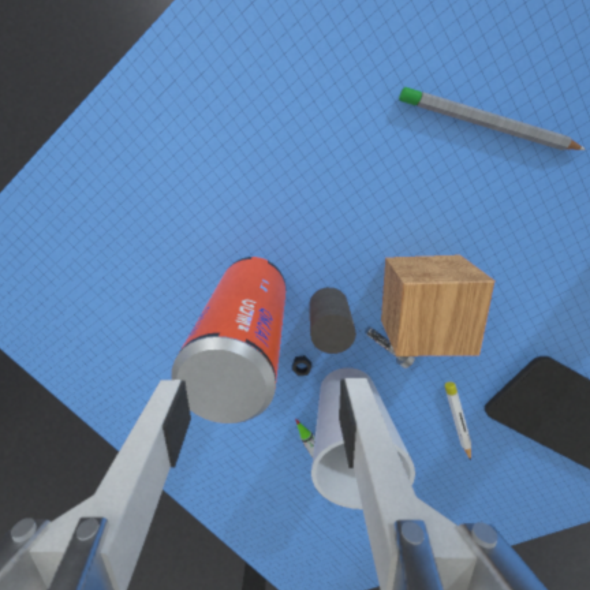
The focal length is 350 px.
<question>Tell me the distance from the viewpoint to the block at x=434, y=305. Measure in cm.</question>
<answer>23.8</answer>
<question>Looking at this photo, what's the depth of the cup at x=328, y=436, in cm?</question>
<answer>25.0</answer>
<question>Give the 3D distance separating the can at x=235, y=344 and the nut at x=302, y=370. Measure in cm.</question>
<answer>16.8</answer>
